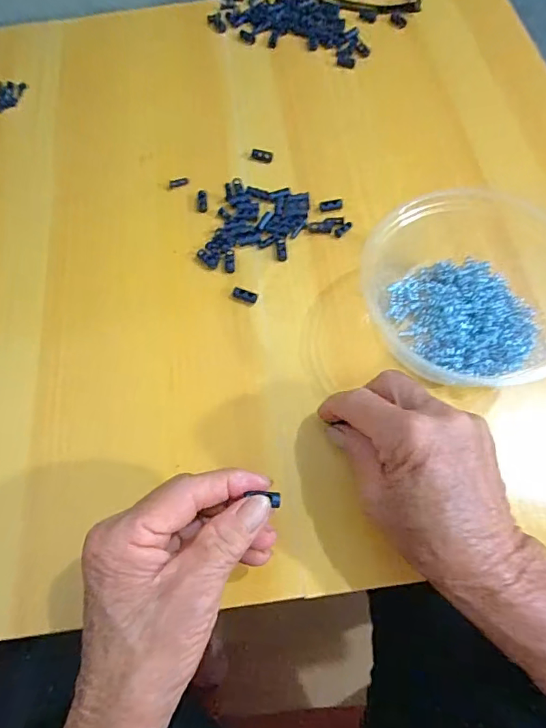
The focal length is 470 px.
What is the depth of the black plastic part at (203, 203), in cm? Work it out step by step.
Edge pixels: (202, 190), (202, 213)
True span: about 1.9 cm
Span in pixels = 213 - 190 = 23 px
Depth = focal length * true span / span in pixels = 470 * 1.9 / 23 = 38.8 cm
